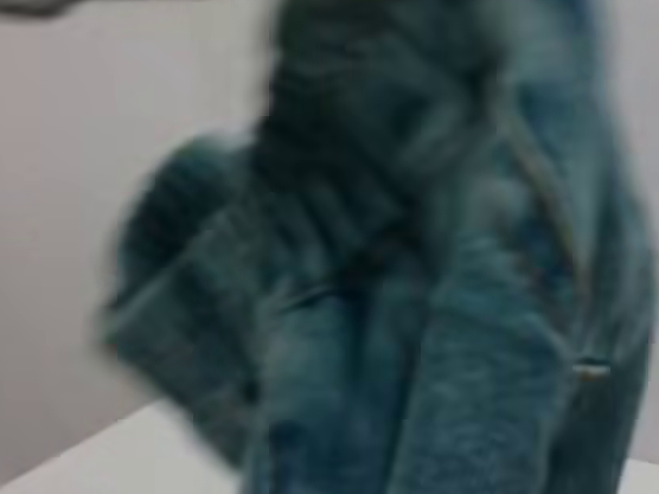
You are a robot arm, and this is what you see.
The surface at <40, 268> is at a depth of 28.7 in.
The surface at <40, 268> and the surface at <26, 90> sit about 7.1 in from each other.
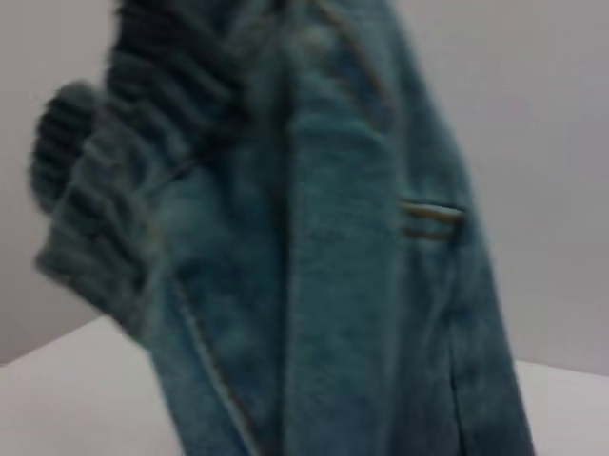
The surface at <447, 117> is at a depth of 14.8 in.
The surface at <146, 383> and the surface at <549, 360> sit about 12.7 in from each other.
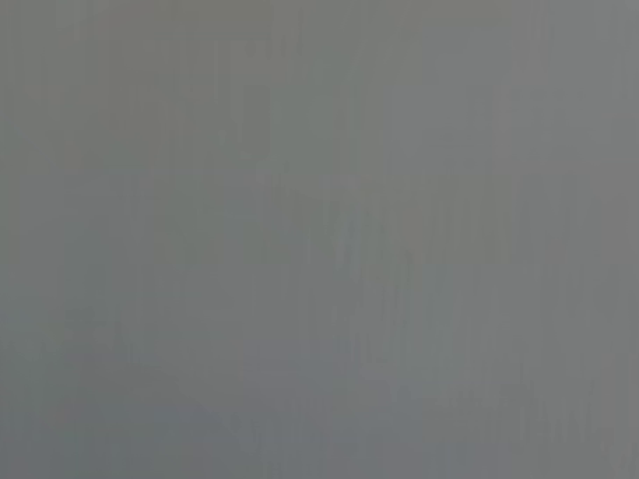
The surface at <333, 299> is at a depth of 14.7 in.
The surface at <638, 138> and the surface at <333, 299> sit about 5.8 in from each other.
